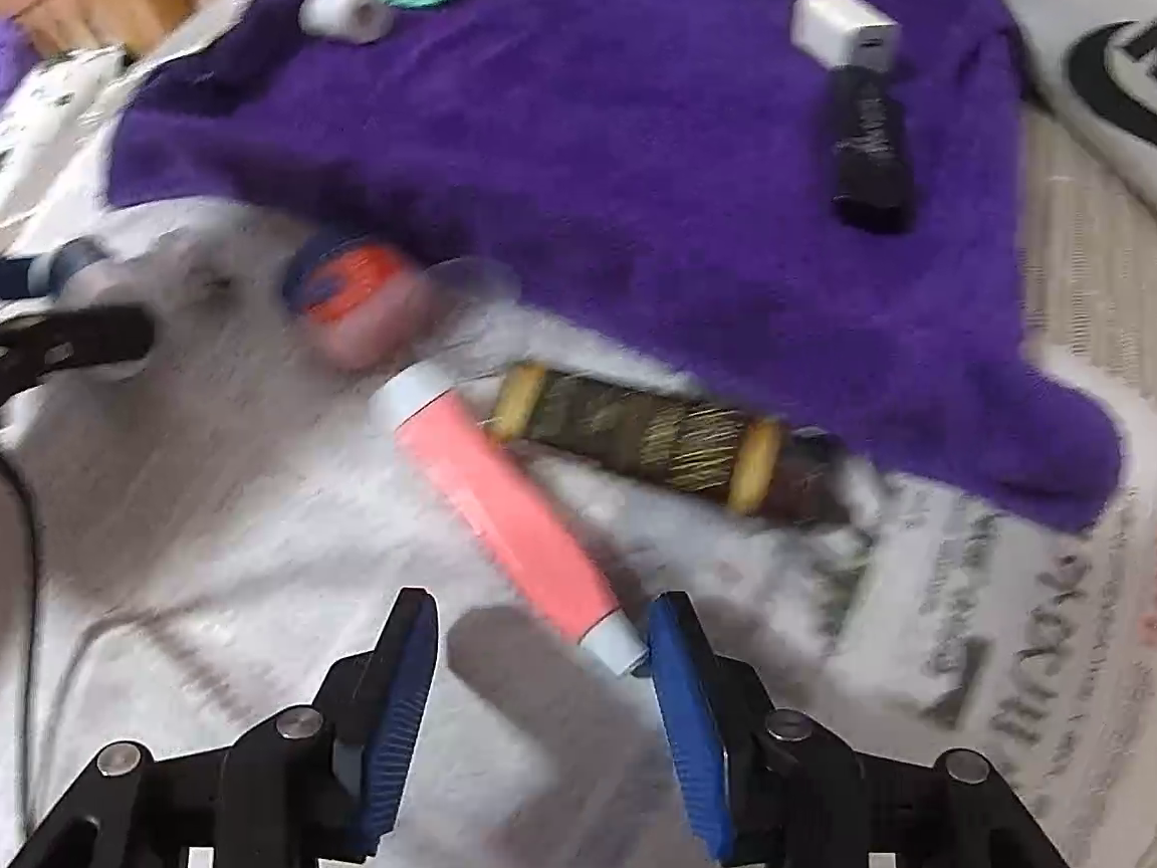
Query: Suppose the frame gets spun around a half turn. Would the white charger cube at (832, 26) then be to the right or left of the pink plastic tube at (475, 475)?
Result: Left
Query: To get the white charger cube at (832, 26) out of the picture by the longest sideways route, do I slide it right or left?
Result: Left
